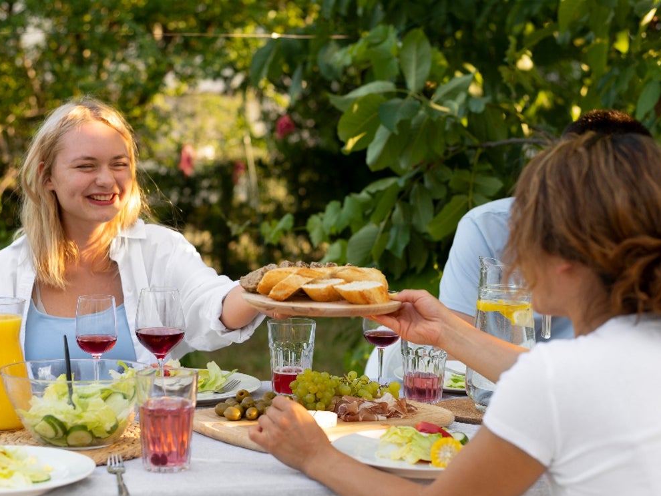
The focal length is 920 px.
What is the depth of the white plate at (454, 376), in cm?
282.0
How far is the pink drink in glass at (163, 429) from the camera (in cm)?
179.8
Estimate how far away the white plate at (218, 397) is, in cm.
249.6
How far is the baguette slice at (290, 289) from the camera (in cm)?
219.3
